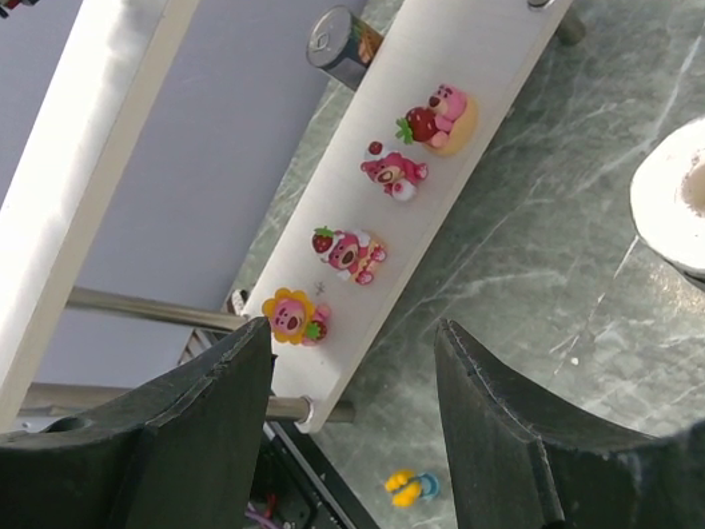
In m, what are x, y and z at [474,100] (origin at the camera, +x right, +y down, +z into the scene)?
(0.114, -0.152, 0.484)

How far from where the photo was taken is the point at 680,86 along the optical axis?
0.419 metres

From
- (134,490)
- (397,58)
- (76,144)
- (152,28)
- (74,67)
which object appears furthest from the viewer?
(397,58)

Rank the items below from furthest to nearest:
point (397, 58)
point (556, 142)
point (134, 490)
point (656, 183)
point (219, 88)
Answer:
point (219, 88)
point (397, 58)
point (556, 142)
point (656, 183)
point (134, 490)

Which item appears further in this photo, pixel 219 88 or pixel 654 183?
pixel 219 88

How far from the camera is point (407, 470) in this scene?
484 mm

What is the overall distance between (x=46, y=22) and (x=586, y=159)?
23.20 inches

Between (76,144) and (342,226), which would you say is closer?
(76,144)

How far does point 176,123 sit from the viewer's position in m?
0.710

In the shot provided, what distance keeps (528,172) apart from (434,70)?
142mm

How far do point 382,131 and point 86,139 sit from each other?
31.2cm

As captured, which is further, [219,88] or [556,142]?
[219,88]

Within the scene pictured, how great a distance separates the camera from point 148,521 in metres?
0.069

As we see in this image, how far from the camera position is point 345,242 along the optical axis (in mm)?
499

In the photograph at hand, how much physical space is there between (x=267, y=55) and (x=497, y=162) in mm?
383

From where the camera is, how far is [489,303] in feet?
1.646

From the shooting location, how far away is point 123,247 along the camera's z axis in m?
0.744

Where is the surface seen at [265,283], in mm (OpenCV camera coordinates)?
(-108, 24, 658)

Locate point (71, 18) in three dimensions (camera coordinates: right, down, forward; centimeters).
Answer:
(-31.6, -27.7, 59.6)

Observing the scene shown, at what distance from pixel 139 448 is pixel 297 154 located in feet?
2.468

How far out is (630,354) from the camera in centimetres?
40.3

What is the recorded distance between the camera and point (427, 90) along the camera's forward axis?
20.95 inches

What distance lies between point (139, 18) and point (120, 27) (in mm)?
33
